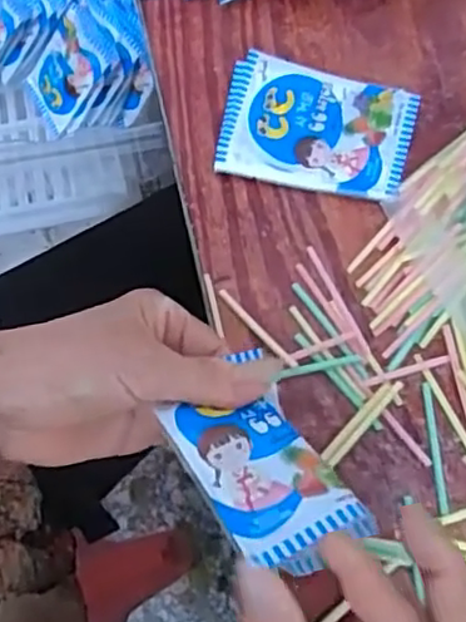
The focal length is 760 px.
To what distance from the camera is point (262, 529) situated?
0.910 ft

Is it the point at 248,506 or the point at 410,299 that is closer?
the point at 248,506

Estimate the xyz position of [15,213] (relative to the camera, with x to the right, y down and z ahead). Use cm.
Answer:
(-19.2, -8.6, 65.2)

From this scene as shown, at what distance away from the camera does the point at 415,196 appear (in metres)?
0.414

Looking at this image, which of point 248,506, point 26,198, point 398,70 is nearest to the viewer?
point 248,506

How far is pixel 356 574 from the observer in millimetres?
266

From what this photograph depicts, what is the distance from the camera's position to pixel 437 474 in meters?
0.389

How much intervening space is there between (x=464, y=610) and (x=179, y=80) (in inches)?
12.39

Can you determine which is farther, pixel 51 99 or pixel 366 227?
pixel 51 99

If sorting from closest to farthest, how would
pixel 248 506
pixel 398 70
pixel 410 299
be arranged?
pixel 248 506
pixel 410 299
pixel 398 70

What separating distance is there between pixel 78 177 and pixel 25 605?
1.201 feet

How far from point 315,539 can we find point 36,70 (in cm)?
54.1

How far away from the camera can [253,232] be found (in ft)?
1.387

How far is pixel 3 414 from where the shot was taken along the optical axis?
308 mm

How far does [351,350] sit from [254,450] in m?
0.114

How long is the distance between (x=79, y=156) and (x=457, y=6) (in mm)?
339

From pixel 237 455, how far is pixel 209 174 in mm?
185

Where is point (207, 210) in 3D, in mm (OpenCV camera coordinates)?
(-15, -58, 425)

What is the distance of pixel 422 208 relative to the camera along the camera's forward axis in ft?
1.351

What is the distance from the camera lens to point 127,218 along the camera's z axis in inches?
24.10

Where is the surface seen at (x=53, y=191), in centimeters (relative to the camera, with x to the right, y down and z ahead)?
(-16.0, -10.7, 65.5)

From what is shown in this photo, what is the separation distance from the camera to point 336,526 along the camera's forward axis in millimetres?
276

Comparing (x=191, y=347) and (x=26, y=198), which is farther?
(x=26, y=198)
